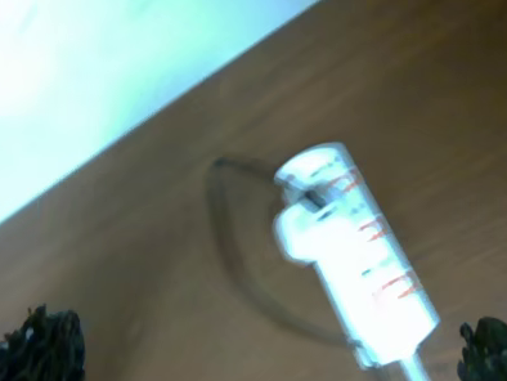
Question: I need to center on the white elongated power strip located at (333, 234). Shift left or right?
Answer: Right

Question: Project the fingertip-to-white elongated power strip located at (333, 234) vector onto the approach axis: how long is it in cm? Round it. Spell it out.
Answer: Twenty-four centimetres

